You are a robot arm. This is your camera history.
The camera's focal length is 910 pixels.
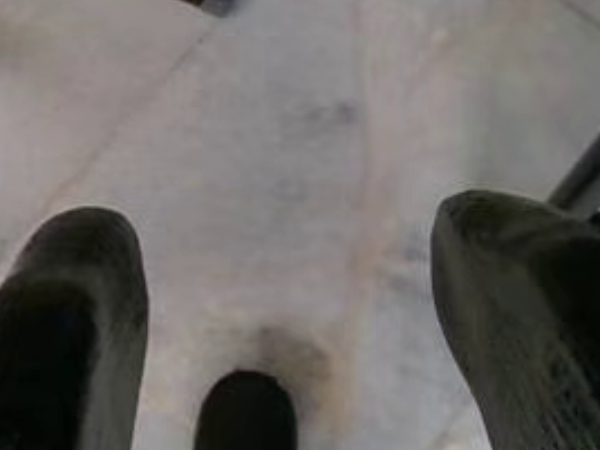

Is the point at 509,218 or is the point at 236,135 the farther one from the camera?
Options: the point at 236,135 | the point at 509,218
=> the point at 236,135
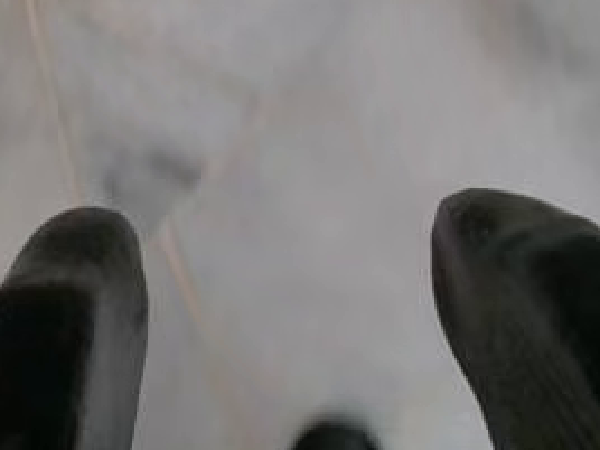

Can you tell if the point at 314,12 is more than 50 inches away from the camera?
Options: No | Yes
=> No
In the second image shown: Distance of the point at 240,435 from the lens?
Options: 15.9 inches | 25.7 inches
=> 25.7 inches
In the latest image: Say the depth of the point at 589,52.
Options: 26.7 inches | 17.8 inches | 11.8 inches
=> 26.7 inches
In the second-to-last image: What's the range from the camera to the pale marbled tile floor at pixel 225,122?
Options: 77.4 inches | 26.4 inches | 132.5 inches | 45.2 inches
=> 26.4 inches
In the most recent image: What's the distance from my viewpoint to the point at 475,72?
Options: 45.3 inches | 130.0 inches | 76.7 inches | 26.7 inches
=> 26.7 inches
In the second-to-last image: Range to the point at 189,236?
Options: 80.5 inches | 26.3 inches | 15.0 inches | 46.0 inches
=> 26.3 inches
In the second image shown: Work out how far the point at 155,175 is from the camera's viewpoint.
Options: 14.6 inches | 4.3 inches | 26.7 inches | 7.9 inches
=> 26.7 inches
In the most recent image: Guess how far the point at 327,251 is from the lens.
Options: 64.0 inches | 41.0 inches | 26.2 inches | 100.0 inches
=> 26.2 inches
